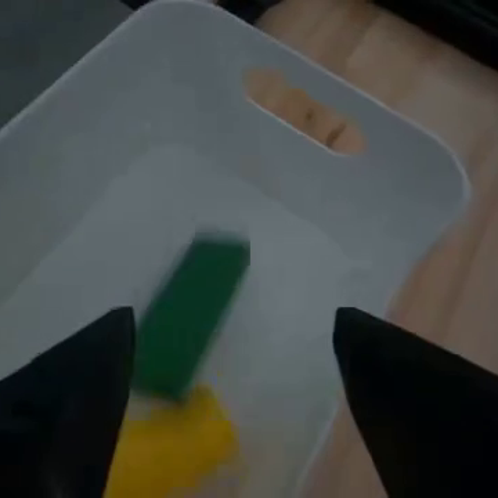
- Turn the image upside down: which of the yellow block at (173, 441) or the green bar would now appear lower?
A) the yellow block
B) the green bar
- B
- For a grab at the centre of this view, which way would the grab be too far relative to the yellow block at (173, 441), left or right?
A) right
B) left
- A
